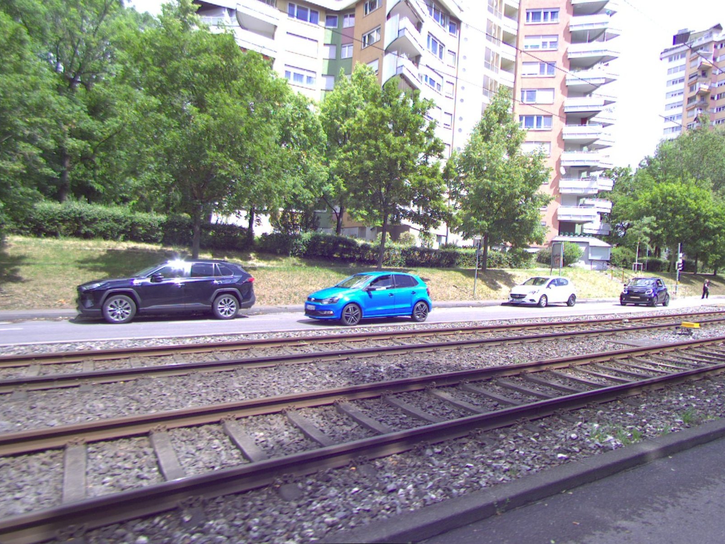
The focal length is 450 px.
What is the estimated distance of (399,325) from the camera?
11274 mm

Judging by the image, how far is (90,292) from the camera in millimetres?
10906

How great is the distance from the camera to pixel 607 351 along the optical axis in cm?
855

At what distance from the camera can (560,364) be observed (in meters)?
7.59

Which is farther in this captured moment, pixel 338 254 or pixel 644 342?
pixel 338 254

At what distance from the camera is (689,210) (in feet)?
133

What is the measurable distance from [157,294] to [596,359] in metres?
10.3

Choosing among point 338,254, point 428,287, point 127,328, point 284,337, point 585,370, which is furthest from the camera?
point 338,254

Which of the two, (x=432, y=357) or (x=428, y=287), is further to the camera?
(x=428, y=287)

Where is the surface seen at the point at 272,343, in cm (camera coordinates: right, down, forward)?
(-173, 133, 857)

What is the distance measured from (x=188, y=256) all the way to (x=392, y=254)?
1250 cm

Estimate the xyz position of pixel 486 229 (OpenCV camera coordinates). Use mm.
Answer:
(7258, -2372, 25945)

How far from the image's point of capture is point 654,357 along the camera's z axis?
860cm

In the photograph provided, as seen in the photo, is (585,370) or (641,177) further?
(641,177)

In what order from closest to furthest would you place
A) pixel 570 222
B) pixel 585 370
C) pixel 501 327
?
pixel 585 370
pixel 501 327
pixel 570 222

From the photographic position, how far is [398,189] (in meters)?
21.2

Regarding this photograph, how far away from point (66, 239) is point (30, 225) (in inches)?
68.1

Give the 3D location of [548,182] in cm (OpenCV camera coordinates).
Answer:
(1995, -929, 4778)

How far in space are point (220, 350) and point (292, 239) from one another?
60.3ft

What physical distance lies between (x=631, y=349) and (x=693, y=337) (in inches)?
118

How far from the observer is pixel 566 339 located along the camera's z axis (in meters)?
10.4

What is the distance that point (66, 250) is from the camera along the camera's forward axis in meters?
19.6

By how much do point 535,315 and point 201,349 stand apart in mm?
10511
